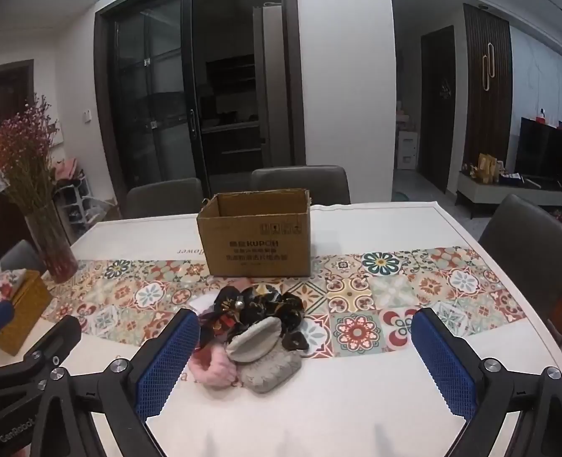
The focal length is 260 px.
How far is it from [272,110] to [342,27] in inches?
30.10

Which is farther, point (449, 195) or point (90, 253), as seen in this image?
point (449, 195)

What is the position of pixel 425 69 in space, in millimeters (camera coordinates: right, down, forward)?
(1939, -2247, 2673)

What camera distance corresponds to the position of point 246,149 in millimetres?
3539

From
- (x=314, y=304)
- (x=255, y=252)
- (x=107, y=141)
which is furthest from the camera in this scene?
(x=107, y=141)

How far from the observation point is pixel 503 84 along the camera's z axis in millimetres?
1628

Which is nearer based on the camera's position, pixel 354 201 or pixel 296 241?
pixel 296 241

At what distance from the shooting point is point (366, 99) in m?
1.39

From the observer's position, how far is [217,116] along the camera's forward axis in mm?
3588

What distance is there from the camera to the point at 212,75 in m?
3.20

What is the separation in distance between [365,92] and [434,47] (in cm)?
218.6

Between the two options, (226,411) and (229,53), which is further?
(229,53)

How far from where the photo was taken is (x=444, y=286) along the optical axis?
467 millimetres

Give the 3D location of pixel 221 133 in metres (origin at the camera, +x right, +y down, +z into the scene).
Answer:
(-0.862, -1.351, 3.463)

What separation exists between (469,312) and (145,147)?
213.6 centimetres

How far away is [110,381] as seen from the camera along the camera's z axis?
0.06m

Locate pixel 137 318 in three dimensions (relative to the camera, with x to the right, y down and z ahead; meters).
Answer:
(-0.317, 0.192, 0.478)

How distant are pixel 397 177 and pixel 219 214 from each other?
3.20 m

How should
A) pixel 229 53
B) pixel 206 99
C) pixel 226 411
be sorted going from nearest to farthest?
pixel 226 411
pixel 229 53
pixel 206 99

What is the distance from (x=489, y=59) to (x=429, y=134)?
4.845ft

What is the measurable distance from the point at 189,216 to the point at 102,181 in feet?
4.90

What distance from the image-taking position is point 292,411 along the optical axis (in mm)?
297

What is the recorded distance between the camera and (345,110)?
1446mm
